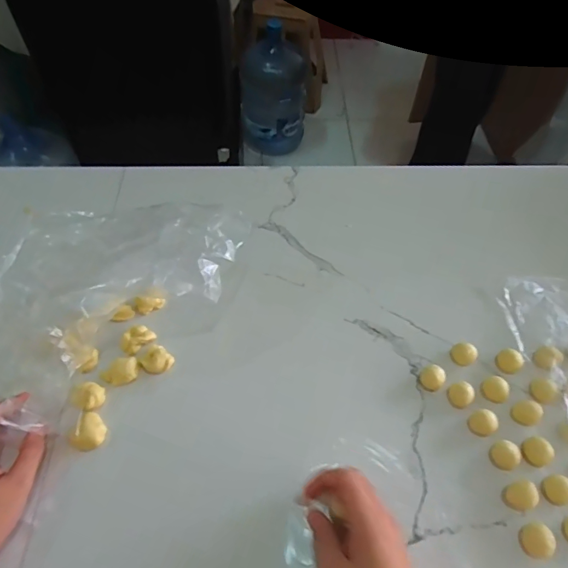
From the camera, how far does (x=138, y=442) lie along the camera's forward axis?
444 millimetres

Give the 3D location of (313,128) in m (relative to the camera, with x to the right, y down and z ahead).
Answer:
(0.126, -0.670, 1.896)

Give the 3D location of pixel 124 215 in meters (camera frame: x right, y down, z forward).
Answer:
(-0.183, -0.078, 0.503)

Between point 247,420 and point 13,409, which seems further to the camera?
point 247,420

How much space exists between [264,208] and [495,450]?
1.301 feet

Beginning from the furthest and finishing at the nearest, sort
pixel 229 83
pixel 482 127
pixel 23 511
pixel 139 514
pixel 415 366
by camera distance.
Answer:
pixel 482 127, pixel 229 83, pixel 415 366, pixel 139 514, pixel 23 511

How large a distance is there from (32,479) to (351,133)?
1.762 m

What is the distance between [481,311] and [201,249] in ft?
1.073

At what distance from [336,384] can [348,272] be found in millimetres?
138

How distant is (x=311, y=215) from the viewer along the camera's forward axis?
1.950 feet

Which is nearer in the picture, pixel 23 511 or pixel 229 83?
pixel 23 511

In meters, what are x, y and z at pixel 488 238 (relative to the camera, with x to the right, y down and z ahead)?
(0.270, -0.060, 0.580)

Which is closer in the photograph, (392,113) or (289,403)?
(289,403)

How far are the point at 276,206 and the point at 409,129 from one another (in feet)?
5.015

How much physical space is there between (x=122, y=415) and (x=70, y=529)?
104 millimetres

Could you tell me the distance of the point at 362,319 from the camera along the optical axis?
506 mm

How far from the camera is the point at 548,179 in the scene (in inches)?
24.97

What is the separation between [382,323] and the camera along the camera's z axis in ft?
1.644

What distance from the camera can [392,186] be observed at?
594mm

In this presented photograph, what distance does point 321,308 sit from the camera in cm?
51.7

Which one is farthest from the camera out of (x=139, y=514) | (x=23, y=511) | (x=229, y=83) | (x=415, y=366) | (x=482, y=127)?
(x=482, y=127)

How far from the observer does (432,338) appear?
0.493 meters

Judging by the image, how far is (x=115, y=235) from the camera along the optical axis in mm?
486
